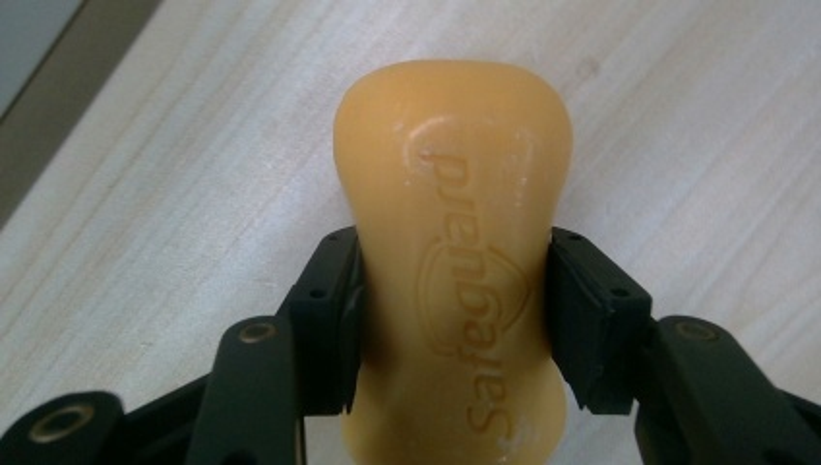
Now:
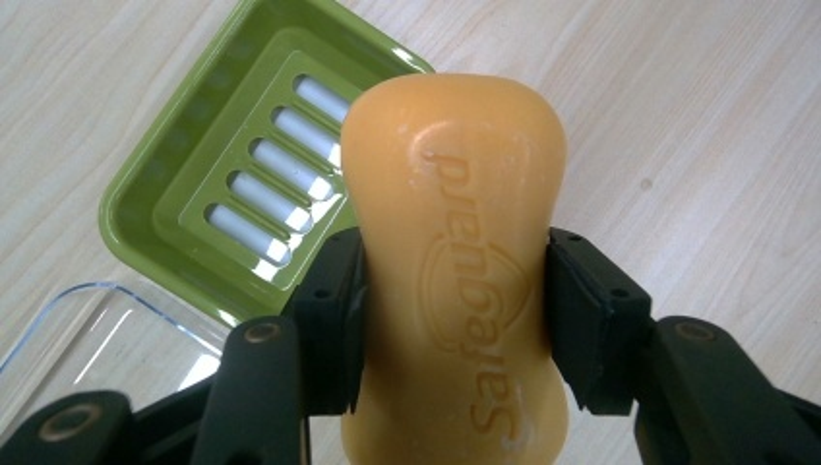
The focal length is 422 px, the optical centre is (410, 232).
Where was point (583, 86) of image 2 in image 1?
out of view
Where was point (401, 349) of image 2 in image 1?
moved
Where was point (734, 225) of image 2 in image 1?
[748, 164]
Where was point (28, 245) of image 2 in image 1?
out of view
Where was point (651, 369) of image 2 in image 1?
on the gripper
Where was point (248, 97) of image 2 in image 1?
out of view
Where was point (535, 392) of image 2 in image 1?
moved
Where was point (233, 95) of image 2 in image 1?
out of view
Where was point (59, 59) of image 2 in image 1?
out of view
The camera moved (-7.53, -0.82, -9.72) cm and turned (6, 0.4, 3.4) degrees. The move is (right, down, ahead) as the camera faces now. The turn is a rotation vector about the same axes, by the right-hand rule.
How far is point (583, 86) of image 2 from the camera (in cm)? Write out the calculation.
Match in image 1: out of view, so can't triangulate
Depth ≈ 20.7 cm
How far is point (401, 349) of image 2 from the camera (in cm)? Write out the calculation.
Match in image 1: it moved, so can't triangulate
Depth ≈ 8.2 cm
